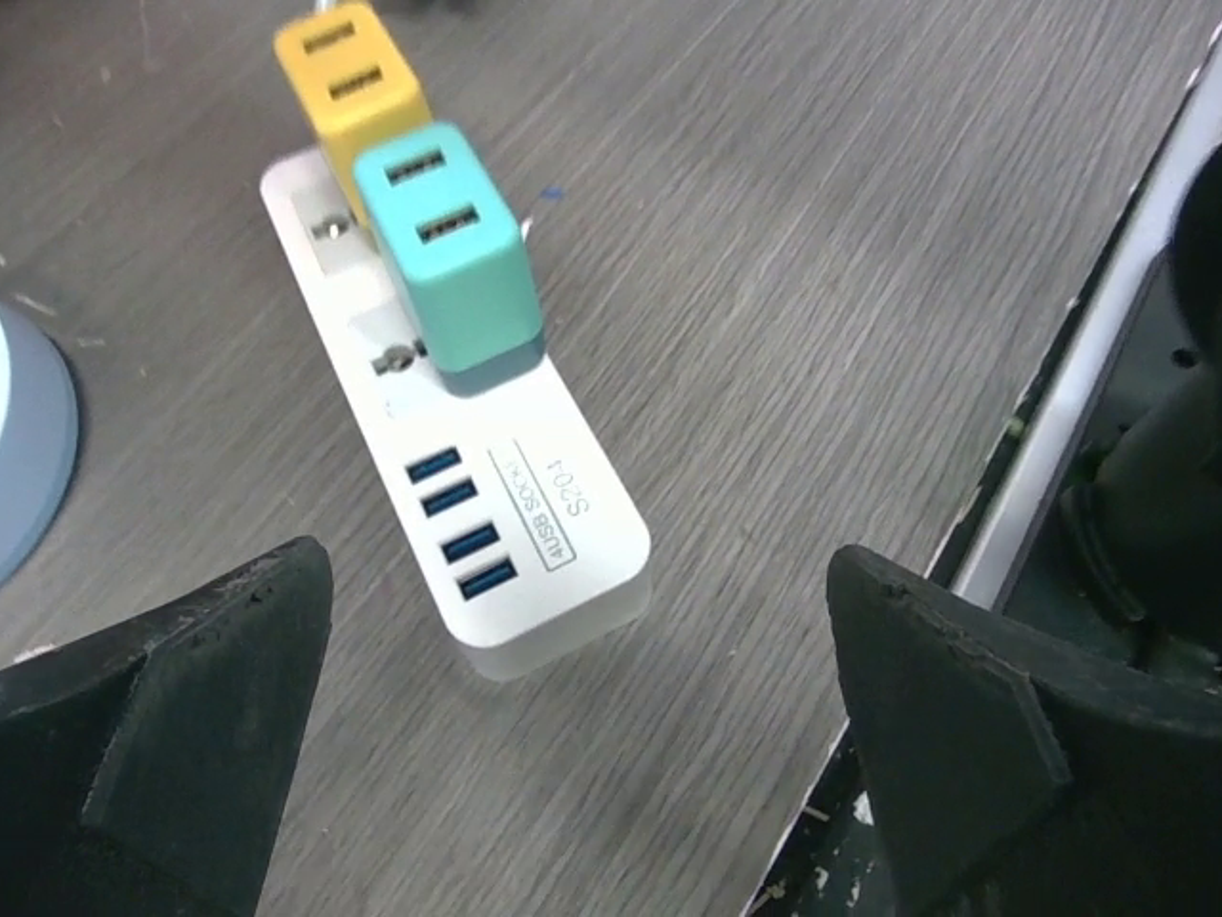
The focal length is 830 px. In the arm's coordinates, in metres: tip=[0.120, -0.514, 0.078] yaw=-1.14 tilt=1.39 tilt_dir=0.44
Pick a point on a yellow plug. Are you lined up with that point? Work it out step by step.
Yellow plug: at (352, 77)
Where the gripper would land if it went straight down: (583, 624)
Error right in the picture: about -0.051 m
Error up in the picture: about 0.108 m
Picture right, in the arm's axes = (cos(yaw), sin(yaw)) = (cos(-1.14), sin(-1.14)) = (0.418, -0.909)
Picture up, in the arm's axes = (-sin(yaw), cos(yaw)) = (0.909, 0.418)
Move = error right * picture right + error up * picture up = -0.051 * (0.418, -0.909) + 0.108 * (0.909, 0.418) = (0.077, 0.092) m
New position = tip + move = (0.120, -0.514) + (0.077, 0.092) = (0.197, -0.422) m
Distance to move = sqrt(0.077^2 + 0.092^2) = 0.120 m
Lined up (within 0.02 m)? 0.120 >= 0.02, so no
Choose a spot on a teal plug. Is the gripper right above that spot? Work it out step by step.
Teal plug: at (447, 234)
Where the gripper would land if it went straight down: (583, 624)
Error right in the picture: about -0.026 m
Error up in the picture: about 0.061 m
Picture right, in the arm's axes = (cos(yaw), sin(yaw)) = (cos(-1.14), sin(-1.14)) = (0.418, -0.909)
Picture up, in the arm's axes = (-sin(yaw), cos(yaw)) = (0.909, 0.418)
Move = error right * picture right + error up * picture up = -0.026 * (0.418, -0.909) + 0.061 * (0.909, 0.418) = (0.045, 0.049) m
New position = tip + move = (0.120, -0.514) + (0.045, 0.049) = (0.165, -0.465) m
Distance to move = sqrt(0.045^2 + 0.049^2) = 0.067 m
Lined up (within 0.02 m)? 0.067 >= 0.02, so no
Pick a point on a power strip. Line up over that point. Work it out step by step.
Power strip: at (516, 511)
Where the gripper would land if it went straight down: (583, 624)
Error right in the picture: about -0.015 m
Error up in the picture: about 0.023 m
Picture right, in the arm's axes = (cos(yaw), sin(yaw)) = (cos(-1.14), sin(-1.14)) = (0.418, -0.909)
Picture up, in the arm's axes = (-sin(yaw), cos(yaw)) = (0.909, 0.418)
Move = error right * picture right + error up * picture up = -0.015 * (0.418, -0.909) + 0.023 * (0.909, 0.418) = (0.015, 0.023) m
New position = tip + move = (0.120, -0.514) + (0.015, 0.023) = (0.135, -0.491) m
Distance to move = sqrt(0.015^2 + 0.023^2) = 0.027 m
Lined up before moving (within 0.02 m)? 0.027 >= 0.02, so no
